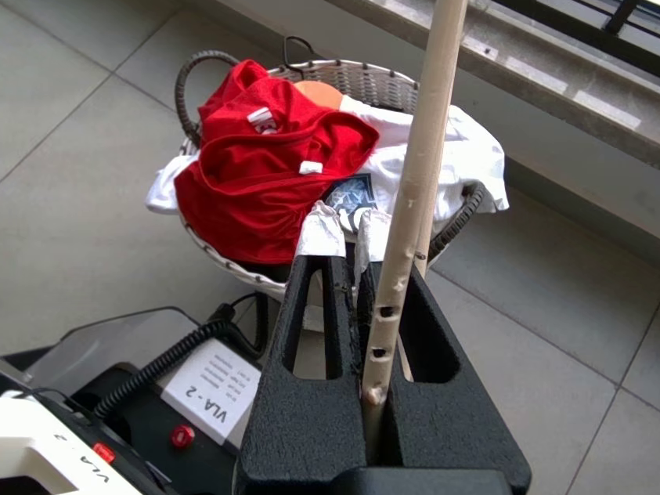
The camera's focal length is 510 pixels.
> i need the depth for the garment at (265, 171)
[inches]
22.5 inches
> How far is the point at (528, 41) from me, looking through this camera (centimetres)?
80.0 centimetres
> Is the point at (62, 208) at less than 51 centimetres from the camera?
no
